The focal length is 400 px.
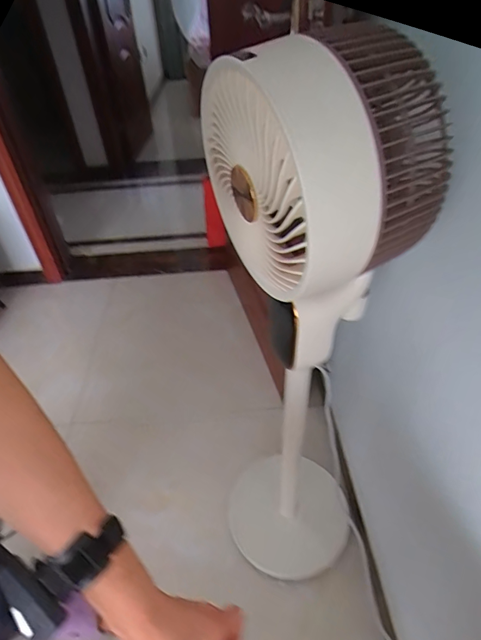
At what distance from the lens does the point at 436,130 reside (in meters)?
0.365

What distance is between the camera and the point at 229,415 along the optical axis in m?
1.261

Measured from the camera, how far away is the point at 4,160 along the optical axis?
4.776 feet

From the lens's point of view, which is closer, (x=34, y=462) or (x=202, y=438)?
(x=34, y=462)

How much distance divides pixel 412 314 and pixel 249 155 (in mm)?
527

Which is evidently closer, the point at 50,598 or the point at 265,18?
the point at 50,598

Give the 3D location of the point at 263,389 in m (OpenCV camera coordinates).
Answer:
(0.072, 0.223, 1.276)

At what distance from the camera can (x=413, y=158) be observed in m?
0.378

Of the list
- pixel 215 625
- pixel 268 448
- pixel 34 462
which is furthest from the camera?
pixel 268 448

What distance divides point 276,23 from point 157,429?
1108 mm

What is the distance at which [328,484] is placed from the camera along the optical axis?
3.259 feet

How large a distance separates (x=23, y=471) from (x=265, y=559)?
0.756m

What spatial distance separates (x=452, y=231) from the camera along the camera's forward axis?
561mm

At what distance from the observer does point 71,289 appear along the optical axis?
169.8 cm

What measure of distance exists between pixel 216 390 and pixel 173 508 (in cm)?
44.1

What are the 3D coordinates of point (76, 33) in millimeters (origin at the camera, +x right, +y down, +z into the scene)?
(-929, -1628, 2273)

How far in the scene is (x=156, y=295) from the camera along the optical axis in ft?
5.630

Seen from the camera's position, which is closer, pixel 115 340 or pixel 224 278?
pixel 115 340

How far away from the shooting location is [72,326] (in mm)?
1562

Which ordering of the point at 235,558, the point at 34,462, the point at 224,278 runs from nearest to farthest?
the point at 34,462, the point at 235,558, the point at 224,278

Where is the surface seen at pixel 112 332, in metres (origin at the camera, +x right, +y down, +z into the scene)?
(-0.504, 0.048, 1.579)

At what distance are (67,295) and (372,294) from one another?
4.331 feet

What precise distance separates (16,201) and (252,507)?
1407 mm
